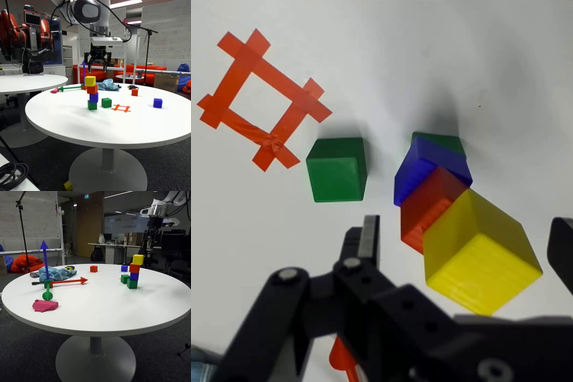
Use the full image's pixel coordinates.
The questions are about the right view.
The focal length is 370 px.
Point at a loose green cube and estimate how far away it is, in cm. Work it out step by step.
Pixel: (337, 174)
Endpoints: (335, 137), (338, 202)
Size in the image = sqrt((338 - 335)^2 + (202 - 137)^2) = 65 px
Physical size ≈ 6.7 cm
Depth = focal length * physical size / size in the image = 370 * 6.7 / 65 = 38.1 cm
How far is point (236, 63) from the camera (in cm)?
35.4
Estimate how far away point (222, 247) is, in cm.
46.9
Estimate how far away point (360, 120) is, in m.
0.379
